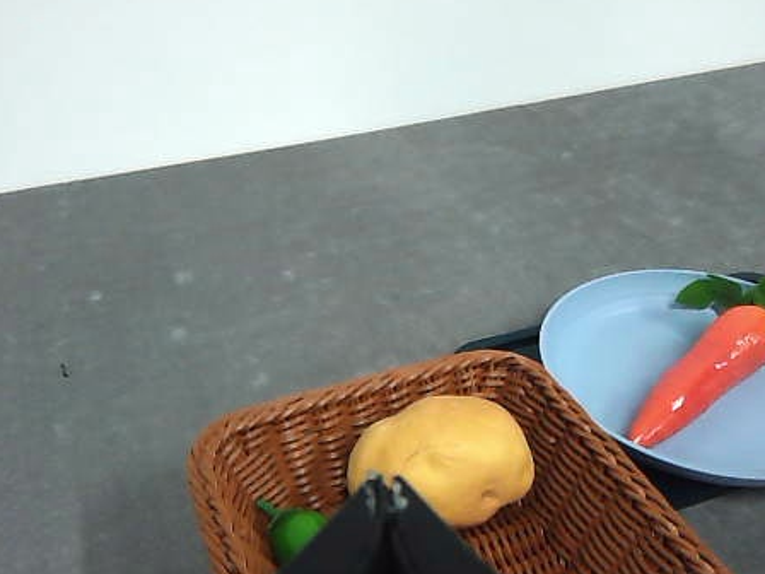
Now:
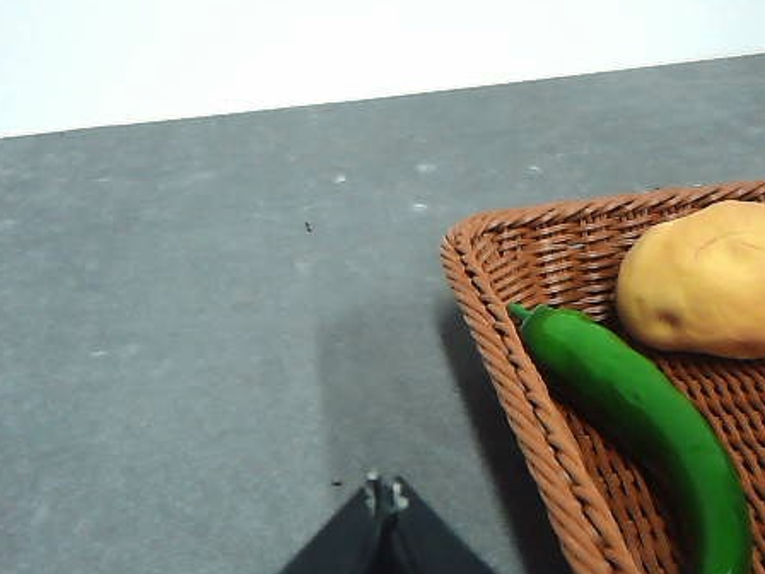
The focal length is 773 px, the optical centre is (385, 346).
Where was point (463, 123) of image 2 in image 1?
[218, 211]
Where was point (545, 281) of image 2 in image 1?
[291, 466]
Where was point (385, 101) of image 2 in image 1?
[138, 178]
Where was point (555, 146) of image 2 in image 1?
[306, 242]
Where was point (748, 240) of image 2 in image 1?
[443, 450]
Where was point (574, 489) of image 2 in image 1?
out of view
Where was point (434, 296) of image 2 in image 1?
hidden
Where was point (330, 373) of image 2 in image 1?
[96, 573]
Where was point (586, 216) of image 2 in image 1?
[320, 407]
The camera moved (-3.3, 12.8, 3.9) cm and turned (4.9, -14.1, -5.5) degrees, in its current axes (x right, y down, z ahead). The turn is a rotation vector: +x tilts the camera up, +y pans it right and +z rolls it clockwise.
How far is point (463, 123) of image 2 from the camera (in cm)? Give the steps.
Match in image 1: (218, 211)
Lens distortion: small
Without the rotation = (218, 211) rotated by (-4.9, 14.1, 5.5) degrees = (421, 275)
Disparity in y = 275 - 123 = 152 px
Pixels from centre = 275 - 346 = -71 px
Depth = (focal length * move down - pixels from centre * move ahead) / disparity = (773 * 12.8 - (-71) * 3.9) / 152 = (9894.4 - (-276.9)) / 152 = 10171.3 / 152 = 66.9 cm
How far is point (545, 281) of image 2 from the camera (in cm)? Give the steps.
Match in image 1: (291, 466)
Lens distortion: small
Without the rotation = (291, 466) rotated by (-4.9, 14.1, 5.5) degrees = (468, 534)
Disparity in y = 534 - 281 = 253 px
Pixels from centre = 534 - 346 = 188 px
Depth = (focal length * move down - pixels from centre * move ahead) / disparity = (773 * 12.8 - 188 * 3.9) / 253 = (9894.4 - 733.2) / 253 = 9161.2 / 253 = 36.2 cm
